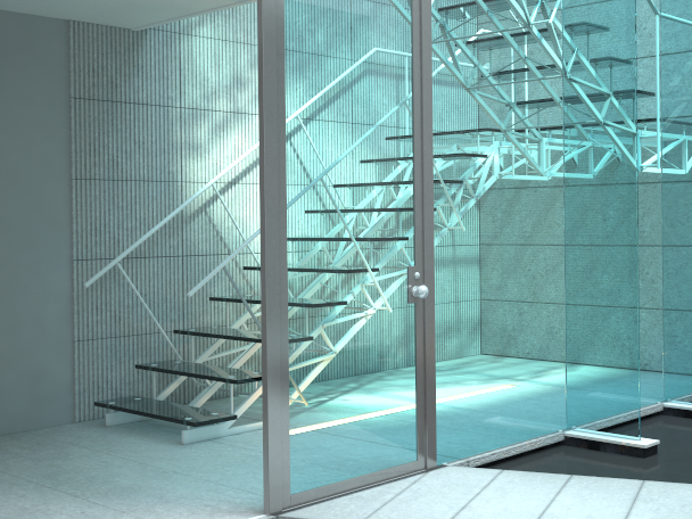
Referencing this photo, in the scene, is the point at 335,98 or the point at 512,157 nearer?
the point at 335,98

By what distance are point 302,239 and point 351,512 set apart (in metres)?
0.94

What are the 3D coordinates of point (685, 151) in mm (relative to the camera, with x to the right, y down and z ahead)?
(1781, -563, 5194)

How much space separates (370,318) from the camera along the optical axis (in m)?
3.75

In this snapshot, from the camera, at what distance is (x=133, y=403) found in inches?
197

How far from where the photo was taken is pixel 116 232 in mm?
5251

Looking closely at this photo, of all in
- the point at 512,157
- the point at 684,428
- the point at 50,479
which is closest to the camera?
the point at 50,479

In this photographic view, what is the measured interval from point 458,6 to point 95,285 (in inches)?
92.5

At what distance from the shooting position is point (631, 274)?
4.41 meters

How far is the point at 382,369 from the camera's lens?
3803 mm

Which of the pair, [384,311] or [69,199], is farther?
[69,199]

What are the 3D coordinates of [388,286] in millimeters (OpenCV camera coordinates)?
(162, 101, 3819)

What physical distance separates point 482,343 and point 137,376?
2.03 metres

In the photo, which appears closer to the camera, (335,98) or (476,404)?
(335,98)

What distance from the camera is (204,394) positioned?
501 cm

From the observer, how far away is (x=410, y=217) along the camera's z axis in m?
3.90

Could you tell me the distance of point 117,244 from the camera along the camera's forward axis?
5.27m

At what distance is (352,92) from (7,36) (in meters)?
2.05

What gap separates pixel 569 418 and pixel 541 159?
3.97 ft

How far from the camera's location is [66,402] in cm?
509

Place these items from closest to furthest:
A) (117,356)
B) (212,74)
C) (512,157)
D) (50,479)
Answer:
1. (50,479)
2. (512,157)
3. (117,356)
4. (212,74)

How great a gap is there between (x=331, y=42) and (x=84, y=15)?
1866mm

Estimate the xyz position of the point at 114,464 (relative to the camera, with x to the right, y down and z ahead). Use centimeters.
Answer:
(-94, 84, 420)
